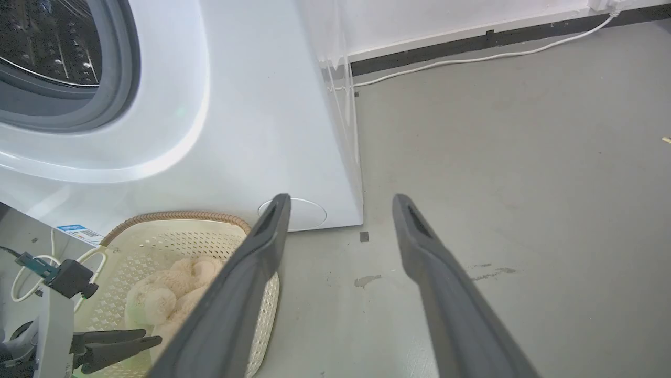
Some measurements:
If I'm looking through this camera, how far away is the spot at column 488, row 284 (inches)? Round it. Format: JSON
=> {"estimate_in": 15}
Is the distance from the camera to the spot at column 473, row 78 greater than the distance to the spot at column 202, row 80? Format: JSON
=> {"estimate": true}
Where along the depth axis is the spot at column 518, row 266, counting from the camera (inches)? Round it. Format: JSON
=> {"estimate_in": 16}
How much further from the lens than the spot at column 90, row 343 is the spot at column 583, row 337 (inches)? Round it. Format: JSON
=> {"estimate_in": 2}
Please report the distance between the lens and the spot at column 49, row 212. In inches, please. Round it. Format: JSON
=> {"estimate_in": 17}
